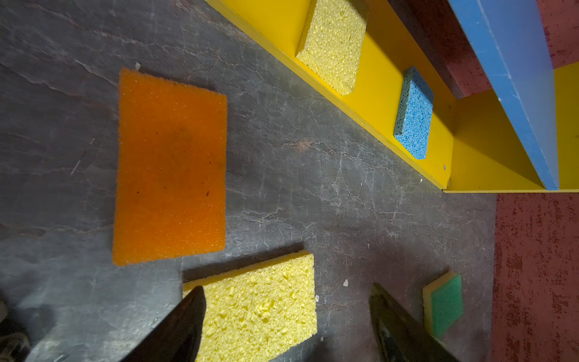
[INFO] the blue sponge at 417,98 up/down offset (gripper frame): Up 5 cm
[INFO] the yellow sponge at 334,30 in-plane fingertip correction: Right 5 cm; up 12 cm
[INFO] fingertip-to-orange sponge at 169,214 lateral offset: Left 8 cm
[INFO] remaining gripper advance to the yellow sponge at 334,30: 21 cm
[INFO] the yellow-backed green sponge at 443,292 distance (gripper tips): 40 cm
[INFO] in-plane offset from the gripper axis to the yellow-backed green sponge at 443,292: Right 27 cm; down 24 cm
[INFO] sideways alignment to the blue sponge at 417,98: Right 21 cm
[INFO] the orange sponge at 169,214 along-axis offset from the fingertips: 5 cm
